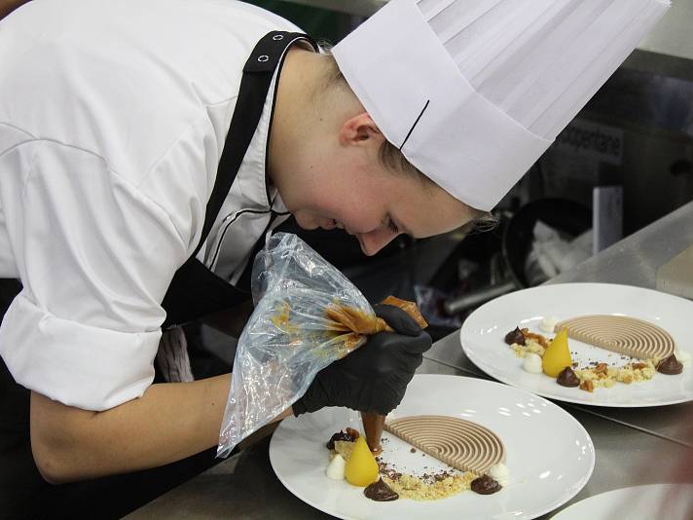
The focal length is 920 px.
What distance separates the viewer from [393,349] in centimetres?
117

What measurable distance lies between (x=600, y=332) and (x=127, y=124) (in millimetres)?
854

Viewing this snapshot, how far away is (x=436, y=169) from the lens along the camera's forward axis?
1.19 metres

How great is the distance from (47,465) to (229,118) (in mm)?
483

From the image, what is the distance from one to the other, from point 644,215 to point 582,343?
1387 mm

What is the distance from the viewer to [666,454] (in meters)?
0.47

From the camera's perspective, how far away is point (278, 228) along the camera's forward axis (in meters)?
1.49

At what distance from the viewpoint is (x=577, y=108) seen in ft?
4.08

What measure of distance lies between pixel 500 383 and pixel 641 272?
0.53 meters

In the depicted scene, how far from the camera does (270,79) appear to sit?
47.0 inches

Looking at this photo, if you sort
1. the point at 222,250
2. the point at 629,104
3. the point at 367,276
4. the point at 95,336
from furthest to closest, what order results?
the point at 367,276 → the point at 629,104 → the point at 222,250 → the point at 95,336

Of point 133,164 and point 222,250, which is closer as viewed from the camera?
point 133,164

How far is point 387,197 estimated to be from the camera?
120 cm

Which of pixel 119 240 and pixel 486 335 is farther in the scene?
pixel 486 335

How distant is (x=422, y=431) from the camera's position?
1.28m

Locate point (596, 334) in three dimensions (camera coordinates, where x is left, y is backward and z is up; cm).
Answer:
(-41, -151, -12)

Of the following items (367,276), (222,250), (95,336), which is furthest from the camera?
(367,276)

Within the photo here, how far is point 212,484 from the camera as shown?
3.91ft

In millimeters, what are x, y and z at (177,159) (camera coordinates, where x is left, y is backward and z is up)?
(198, -1074, 118)

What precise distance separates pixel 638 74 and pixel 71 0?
6.76 ft

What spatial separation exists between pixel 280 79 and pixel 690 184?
1.80 m

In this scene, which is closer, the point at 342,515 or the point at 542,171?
the point at 342,515

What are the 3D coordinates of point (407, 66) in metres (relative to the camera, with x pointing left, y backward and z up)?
(-0.08, -1.16, 0.24)
